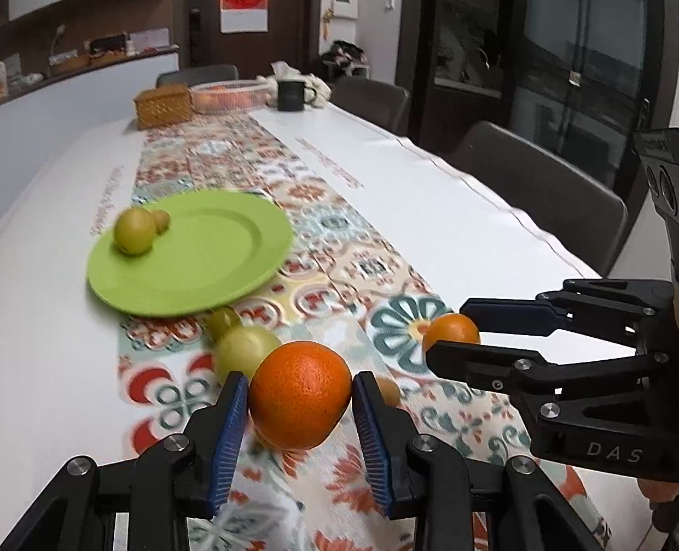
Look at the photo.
### Tell me how far into the scene the large orange @ 300,395 sits, measured from the camera. Give it in inches. Tell me briefly.
About 4.0 inches from the camera.

### Estimate depth: the spot at pixel 124,180. Give it in inches. Tell me briefly.
Close to 18.7 inches.

### I want to know how far the pale green apple @ 247,350 is from the camera. Give it in inches. Tell me briefly.
That's 7.5 inches.

### Ranking the smaller green fruit @ 222,321 and the spot at pixel 96,200 by distance from the camera, which comes out farther? Tell me briefly.
the spot at pixel 96,200

### Is it the spot at pixel 175,397 or the spot at pixel 32,292 that's closer to the camera? Tell me briefly.
The spot at pixel 175,397, it seems.

### Say the depth of the spot at pixel 399,487. Give it in inches. Tell me briefly.
2.6 inches from the camera.

### For the log: distance between the large orange @ 300,395 and the smaller green fruit @ 222,321, in inches? Tell me briefly.
The distance is about 5.8 inches.

### Depth ordering question: the spot at pixel 121,44 in front of the spot at pixel 360,192 relative to the camera? Answer yes or no.
no

